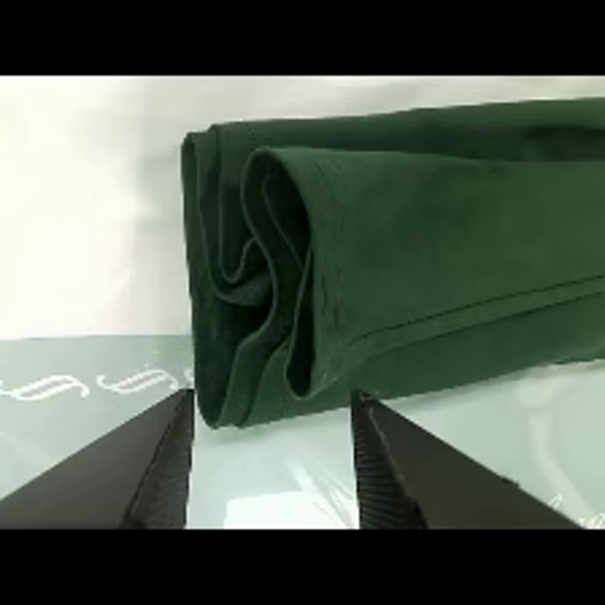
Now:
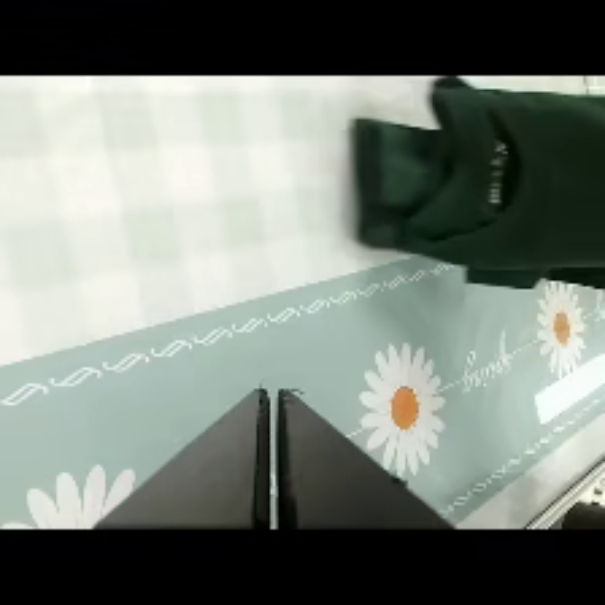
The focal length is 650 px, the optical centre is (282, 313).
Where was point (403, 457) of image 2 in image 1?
out of view
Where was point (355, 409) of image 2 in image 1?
out of view
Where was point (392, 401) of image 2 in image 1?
out of view
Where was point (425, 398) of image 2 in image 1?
out of view
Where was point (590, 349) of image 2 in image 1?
out of view
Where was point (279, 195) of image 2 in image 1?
out of view
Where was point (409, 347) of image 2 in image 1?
out of view
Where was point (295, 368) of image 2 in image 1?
out of view
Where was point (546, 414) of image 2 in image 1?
out of view
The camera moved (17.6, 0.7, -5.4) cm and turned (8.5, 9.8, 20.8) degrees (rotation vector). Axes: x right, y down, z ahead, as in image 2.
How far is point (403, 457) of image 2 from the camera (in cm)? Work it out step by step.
Match in image 1: out of view, so can't triangulate
Depth ≈ 57.4 cm
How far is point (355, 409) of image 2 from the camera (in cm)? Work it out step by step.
Match in image 1: out of view, so can't triangulate
Depth ≈ 54.2 cm
